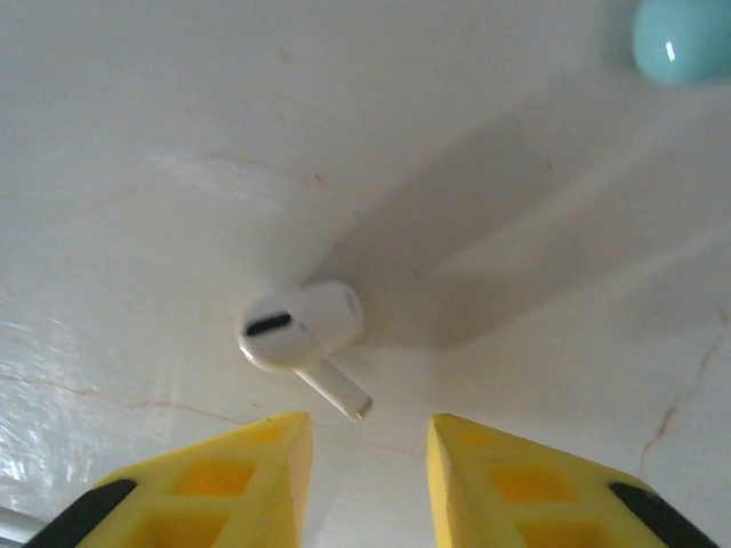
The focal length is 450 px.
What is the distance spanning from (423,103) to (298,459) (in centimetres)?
6.4

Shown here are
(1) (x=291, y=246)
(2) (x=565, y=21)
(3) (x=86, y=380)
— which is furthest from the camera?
(3) (x=86, y=380)

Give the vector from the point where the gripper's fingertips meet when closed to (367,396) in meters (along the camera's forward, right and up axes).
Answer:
(0.002, -0.001, 0.007)

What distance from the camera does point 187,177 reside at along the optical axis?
0.262ft

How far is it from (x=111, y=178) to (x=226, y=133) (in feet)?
0.083

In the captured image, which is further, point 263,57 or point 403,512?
point 403,512

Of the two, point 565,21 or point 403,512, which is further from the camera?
point 403,512

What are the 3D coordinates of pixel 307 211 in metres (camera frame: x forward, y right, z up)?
(0.080, -0.010, 0.011)

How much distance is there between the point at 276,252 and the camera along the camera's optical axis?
0.085 meters

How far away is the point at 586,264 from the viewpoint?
0.078 metres

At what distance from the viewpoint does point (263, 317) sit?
7.9 centimetres

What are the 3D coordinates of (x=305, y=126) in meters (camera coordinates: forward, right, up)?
(0.072, -0.009, 0.024)

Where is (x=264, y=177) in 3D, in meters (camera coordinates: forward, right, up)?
(0.078, -0.017, 0.017)

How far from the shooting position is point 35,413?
121 millimetres

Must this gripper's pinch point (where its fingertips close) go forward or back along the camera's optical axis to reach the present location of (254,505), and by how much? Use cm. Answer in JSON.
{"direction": "back", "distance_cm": 3.6}

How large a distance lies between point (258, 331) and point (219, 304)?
2.0cm

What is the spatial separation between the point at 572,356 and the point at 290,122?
69mm

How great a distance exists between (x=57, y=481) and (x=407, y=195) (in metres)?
0.142

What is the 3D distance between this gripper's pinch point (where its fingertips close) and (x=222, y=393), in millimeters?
38

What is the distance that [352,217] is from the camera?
0.261 ft

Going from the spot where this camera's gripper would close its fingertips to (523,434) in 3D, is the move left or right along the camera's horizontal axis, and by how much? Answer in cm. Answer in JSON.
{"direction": "right", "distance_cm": 3.5}

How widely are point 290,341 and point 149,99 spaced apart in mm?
47

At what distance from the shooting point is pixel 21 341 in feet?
0.353

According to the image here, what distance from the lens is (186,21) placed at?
67 mm

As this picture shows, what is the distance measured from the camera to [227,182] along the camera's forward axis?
0.079m

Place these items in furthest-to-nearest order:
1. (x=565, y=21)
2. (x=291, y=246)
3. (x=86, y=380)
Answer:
(x=86, y=380) → (x=291, y=246) → (x=565, y=21)
